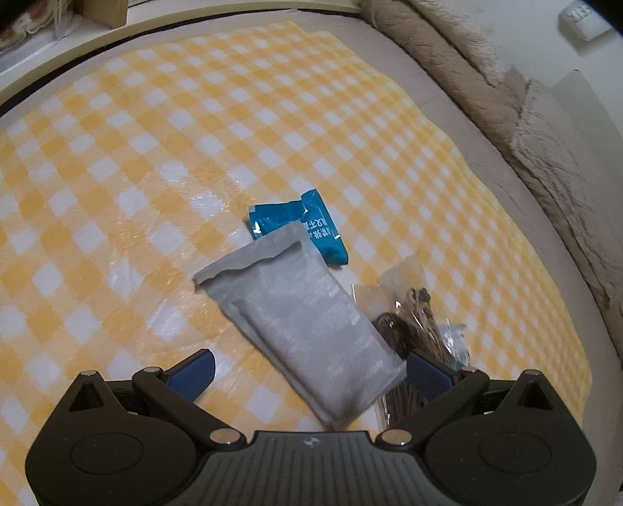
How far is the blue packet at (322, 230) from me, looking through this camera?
18.8 centimetres.
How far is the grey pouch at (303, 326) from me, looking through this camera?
15.2 centimetres.
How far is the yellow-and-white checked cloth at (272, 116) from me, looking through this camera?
21.5 centimetres.
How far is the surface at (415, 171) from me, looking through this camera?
30.1 centimetres.
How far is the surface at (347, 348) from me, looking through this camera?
15.9 centimetres.
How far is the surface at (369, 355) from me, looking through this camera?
16.3 centimetres.
